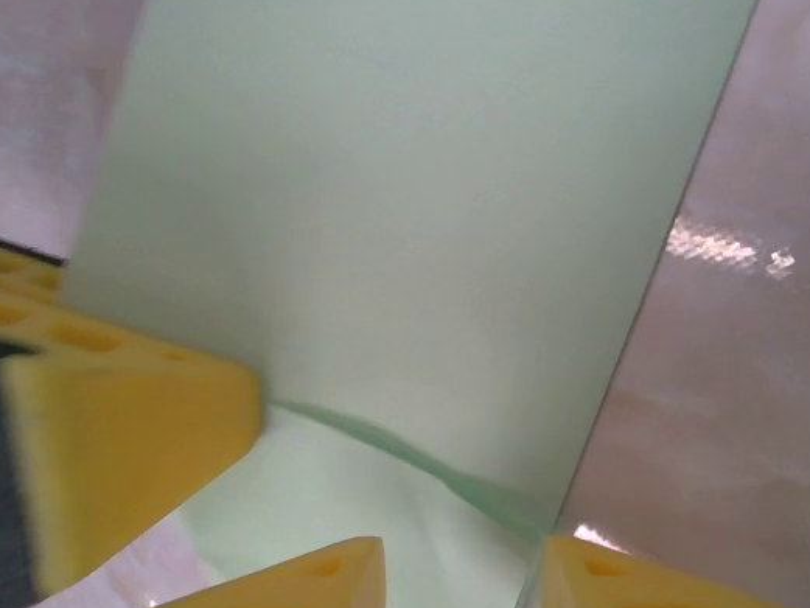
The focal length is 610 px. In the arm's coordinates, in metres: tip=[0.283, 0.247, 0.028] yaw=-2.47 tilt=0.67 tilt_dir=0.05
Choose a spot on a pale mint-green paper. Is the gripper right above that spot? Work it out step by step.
Pale mint-green paper: at (392, 179)
Going straight down, the gripper lands at: (529, 520)
Error right in the image ≈ -0.029 m
Error up in the image ≈ 0.064 m
Image right, in the arm's axes = (cos(yaw), sin(yaw)) = (cos(-2.47), sin(-2.47)) = (-0.783, -0.622)
Image up, in the arm's axes = (-sin(yaw), cos(yaw)) = (0.622, -0.783)
Move = error right × image right + error up × image up = -0.029 × (-0.783, -0.622) + 0.064 × (0.622, -0.783) = (0.063, -0.032) m
New position = tip + move = (0.283, 0.247) + (0.063, -0.032) = (0.346, 0.215) m
Distance to move = √(0.063² + (-0.032)²) = 0.071 m
Lined up (within 0.02 m)? 0.071 ≥ 0.02, so no
